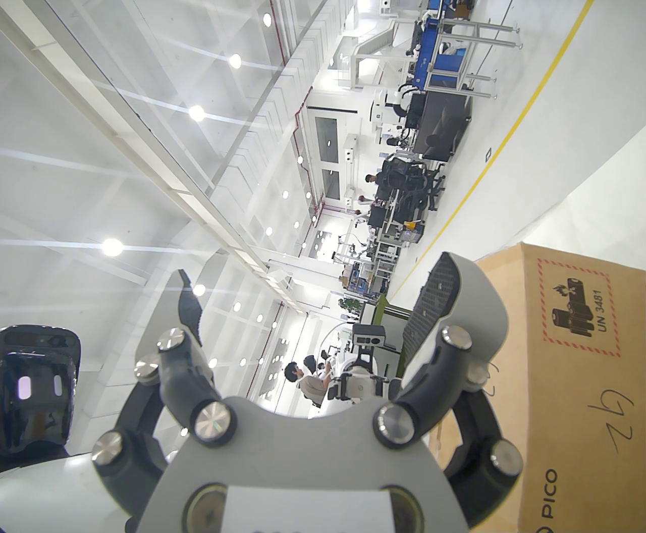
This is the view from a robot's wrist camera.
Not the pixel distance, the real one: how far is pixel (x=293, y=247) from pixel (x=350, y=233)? 171.2cm
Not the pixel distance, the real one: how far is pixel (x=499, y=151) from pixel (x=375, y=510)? 312.5cm
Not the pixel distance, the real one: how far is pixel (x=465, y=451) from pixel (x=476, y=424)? 0.9cm
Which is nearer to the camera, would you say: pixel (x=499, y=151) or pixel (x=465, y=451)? pixel (x=465, y=451)
